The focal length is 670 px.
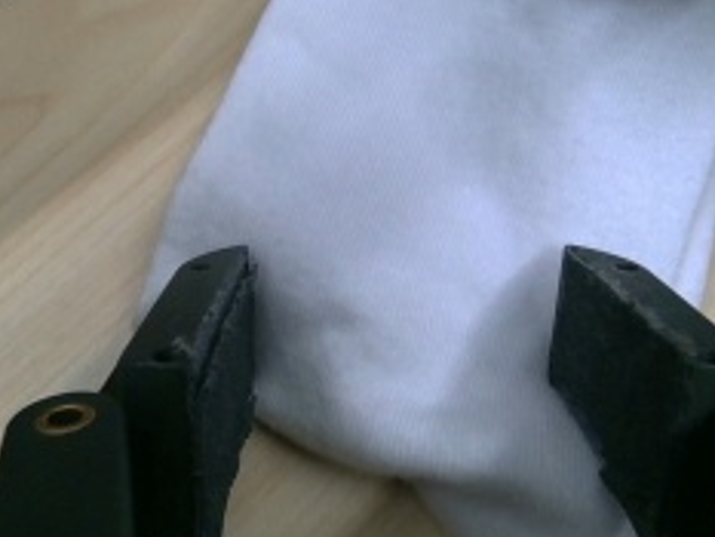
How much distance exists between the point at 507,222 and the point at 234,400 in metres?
0.05

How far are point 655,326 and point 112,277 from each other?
8.9 centimetres

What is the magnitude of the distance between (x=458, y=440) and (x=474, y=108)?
2.03 inches

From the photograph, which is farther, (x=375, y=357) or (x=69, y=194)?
(x=69, y=194)

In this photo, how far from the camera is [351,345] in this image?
9.2cm

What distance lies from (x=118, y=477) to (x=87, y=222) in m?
0.08

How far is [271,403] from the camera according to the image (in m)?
0.09

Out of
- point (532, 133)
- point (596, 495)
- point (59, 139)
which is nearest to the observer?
point (596, 495)

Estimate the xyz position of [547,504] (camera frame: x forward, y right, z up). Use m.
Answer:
(0.085, 0.024, -0.030)

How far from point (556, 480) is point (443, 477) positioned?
0.048 ft

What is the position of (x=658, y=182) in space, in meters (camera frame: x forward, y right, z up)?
(0.103, 0.047, 0.013)

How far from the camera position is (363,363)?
92 mm

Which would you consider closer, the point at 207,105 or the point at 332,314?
the point at 332,314

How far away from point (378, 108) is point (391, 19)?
18 mm

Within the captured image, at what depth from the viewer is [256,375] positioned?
0.10 meters

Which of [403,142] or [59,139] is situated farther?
[59,139]

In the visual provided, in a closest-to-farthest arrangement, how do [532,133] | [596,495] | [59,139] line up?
[596,495]
[532,133]
[59,139]

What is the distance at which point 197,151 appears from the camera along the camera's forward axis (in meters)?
0.10

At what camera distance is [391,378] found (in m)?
0.09

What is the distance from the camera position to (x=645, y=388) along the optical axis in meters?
0.07

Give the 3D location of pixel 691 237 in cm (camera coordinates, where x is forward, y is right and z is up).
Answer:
(10.5, 5.2, 0.5)

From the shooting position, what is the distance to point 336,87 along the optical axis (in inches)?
4.19

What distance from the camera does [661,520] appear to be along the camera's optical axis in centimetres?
7.0
